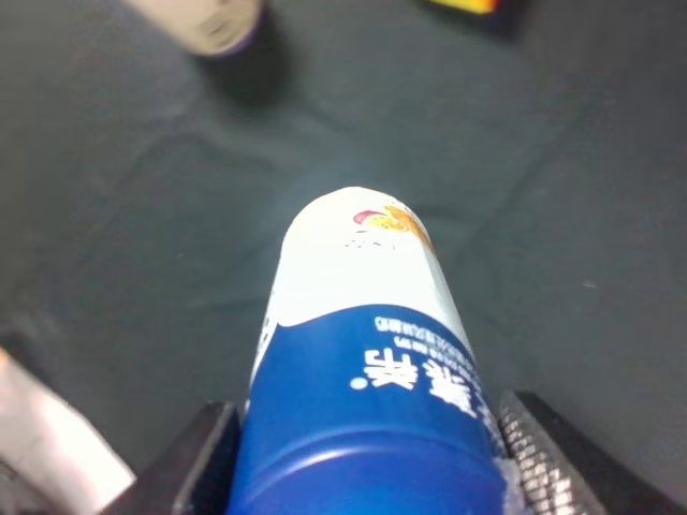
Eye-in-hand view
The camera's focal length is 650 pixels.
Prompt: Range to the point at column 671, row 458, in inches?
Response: Approx. 14.2 inches

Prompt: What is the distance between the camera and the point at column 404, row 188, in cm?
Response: Approx. 41.1 centimeters

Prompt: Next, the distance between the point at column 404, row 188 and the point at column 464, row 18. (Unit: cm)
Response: Approx. 11.2 centimeters

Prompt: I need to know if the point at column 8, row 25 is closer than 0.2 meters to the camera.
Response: No

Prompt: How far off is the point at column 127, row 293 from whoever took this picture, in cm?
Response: Approx. 43.4 centimeters

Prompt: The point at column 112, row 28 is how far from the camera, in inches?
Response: Approx. 16.6 inches

